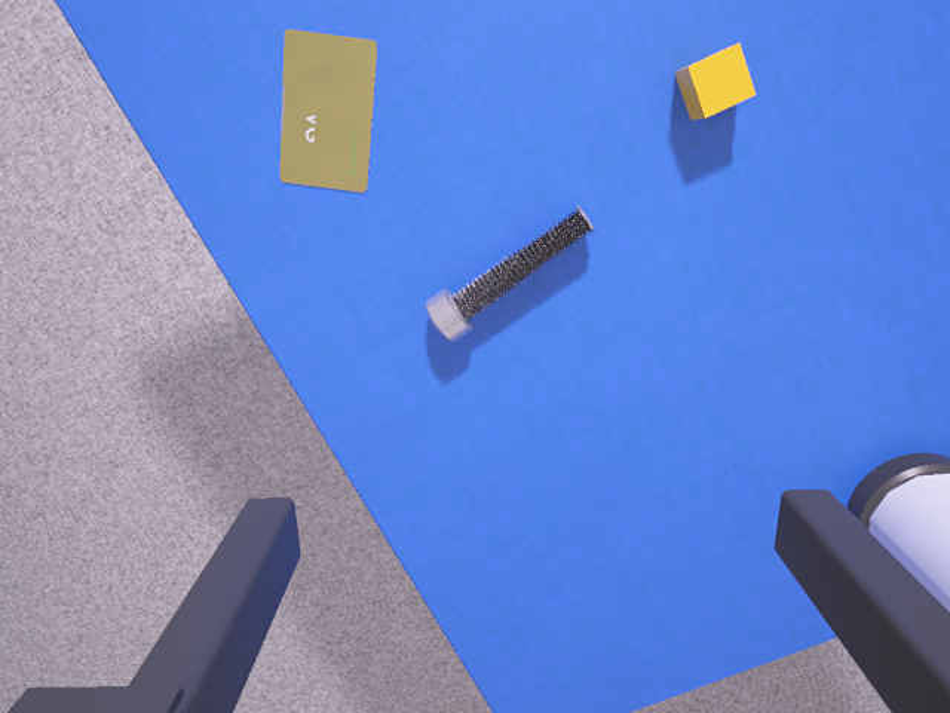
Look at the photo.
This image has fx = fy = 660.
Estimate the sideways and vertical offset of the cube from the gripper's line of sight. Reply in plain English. 116 mm right and 103 mm up should do it.
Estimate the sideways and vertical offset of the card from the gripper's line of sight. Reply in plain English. 102 mm left and 90 mm up should do it.
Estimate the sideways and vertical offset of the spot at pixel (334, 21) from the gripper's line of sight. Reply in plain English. 95 mm left and 138 mm up should do it.
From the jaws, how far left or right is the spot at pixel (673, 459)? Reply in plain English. It comes to 121 mm right.
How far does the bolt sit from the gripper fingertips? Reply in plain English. The fingertips are 276 mm from the bolt.
